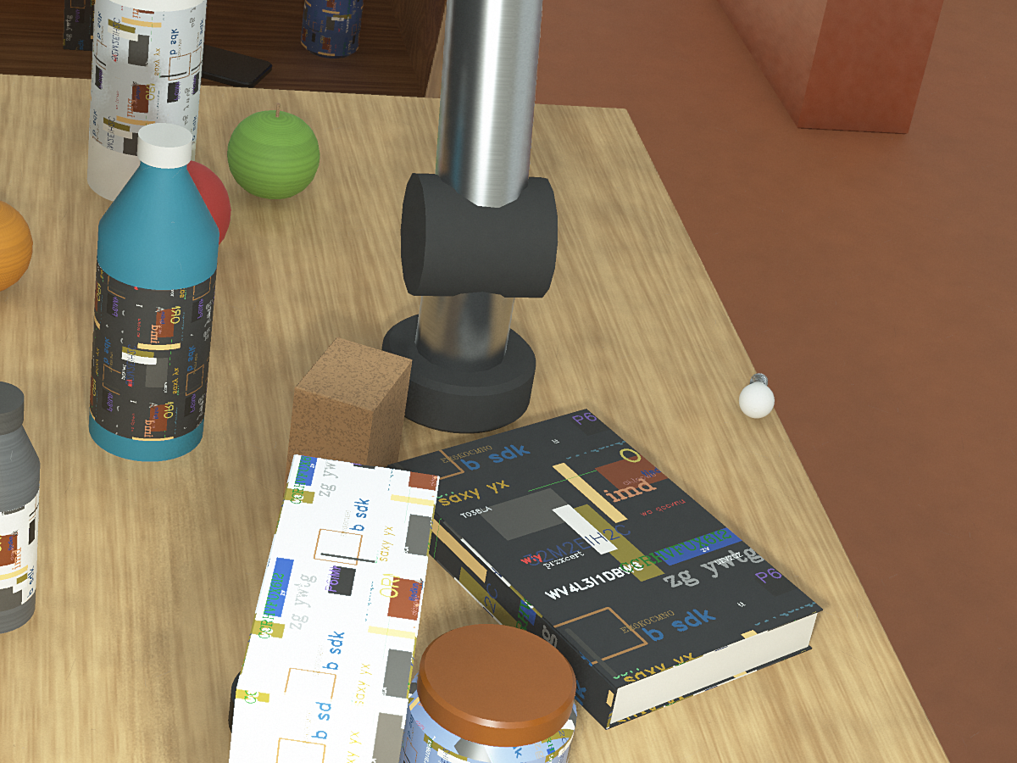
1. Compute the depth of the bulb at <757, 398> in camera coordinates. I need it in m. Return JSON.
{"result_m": 1.40}
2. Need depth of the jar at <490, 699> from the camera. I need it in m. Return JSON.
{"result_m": 0.97}
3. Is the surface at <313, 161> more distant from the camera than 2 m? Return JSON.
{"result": false}
